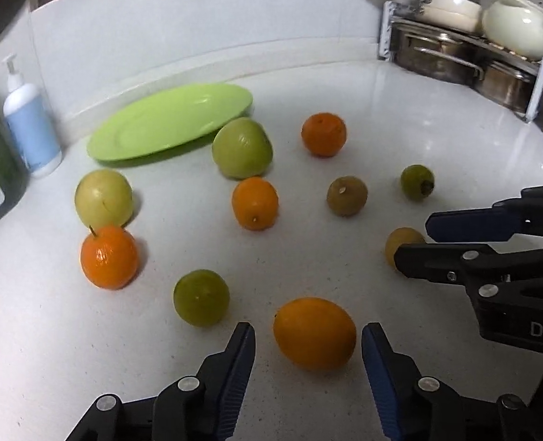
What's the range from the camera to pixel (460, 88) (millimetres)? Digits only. 490
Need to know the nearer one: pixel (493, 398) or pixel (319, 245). pixel (493, 398)
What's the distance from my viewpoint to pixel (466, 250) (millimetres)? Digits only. 101
